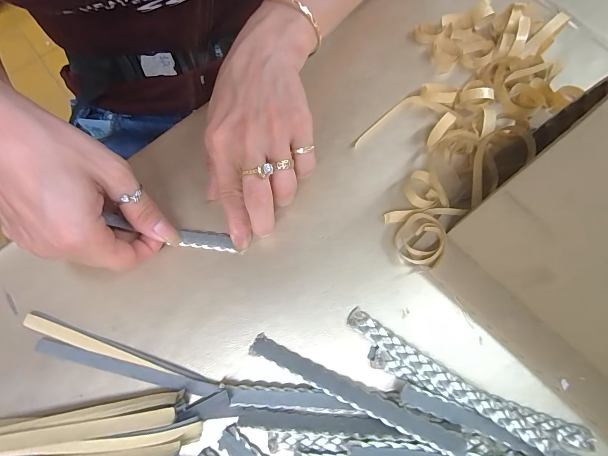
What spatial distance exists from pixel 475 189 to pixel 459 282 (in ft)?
0.220

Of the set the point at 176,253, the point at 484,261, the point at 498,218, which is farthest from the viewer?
the point at 176,253

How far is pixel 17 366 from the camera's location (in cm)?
21.7

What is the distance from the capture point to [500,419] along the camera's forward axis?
0.662 ft

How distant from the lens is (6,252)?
0.239 meters

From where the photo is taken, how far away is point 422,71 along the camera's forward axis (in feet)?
0.932

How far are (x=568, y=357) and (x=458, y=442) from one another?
8.9cm

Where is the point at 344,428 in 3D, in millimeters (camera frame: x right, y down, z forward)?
(25, 122, 204)

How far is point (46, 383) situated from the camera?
0.215 meters

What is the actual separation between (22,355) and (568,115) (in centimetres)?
39.8

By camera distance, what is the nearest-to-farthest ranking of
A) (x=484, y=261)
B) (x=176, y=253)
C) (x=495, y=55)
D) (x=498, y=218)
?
(x=498, y=218) → (x=484, y=261) → (x=176, y=253) → (x=495, y=55)

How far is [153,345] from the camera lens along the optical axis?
0.726ft

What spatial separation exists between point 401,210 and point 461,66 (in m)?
0.152

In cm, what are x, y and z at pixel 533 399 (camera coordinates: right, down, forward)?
(14.4, 10.8, 21.3)

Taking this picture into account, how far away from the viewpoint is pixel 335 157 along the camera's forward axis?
0.260 meters

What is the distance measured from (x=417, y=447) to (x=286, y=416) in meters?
0.079

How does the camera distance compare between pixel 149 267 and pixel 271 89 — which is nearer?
pixel 271 89

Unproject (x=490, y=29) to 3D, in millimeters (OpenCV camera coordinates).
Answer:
(165, -177, 286)

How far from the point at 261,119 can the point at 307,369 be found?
165 millimetres

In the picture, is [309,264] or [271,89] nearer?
[271,89]

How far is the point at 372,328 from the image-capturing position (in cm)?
22.3

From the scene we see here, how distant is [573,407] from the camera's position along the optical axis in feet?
0.693

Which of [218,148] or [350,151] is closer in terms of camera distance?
[218,148]
